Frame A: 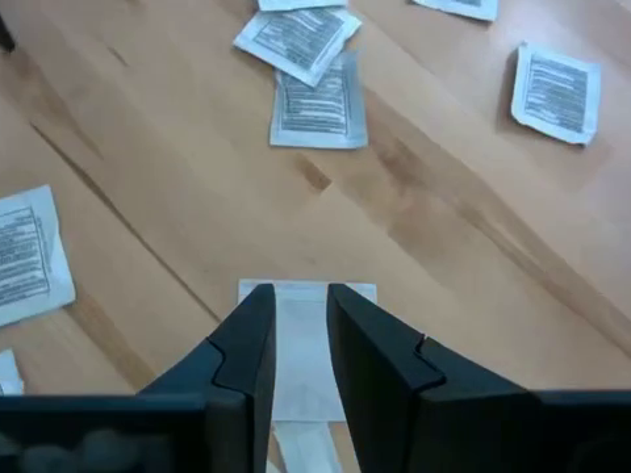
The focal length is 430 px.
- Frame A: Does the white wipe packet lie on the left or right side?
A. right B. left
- A.
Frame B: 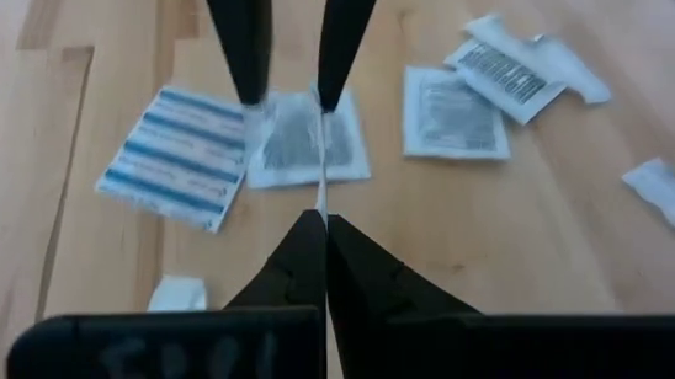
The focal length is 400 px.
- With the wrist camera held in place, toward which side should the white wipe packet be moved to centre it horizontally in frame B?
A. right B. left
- B.
